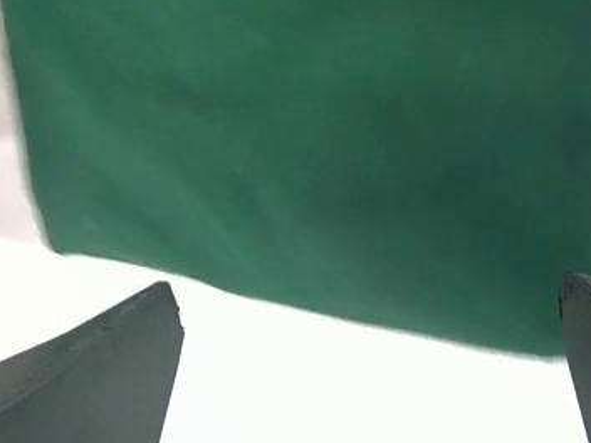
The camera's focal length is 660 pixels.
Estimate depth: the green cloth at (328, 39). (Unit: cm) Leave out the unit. 23.4
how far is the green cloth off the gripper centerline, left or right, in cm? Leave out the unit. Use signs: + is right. -1.6
